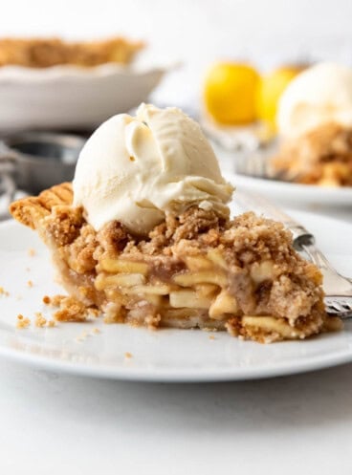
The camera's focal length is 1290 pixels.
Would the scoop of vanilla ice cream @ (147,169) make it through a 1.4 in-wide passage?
nope
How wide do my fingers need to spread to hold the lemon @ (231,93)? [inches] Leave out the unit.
2.0
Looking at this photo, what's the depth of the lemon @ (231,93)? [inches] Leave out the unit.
42.7
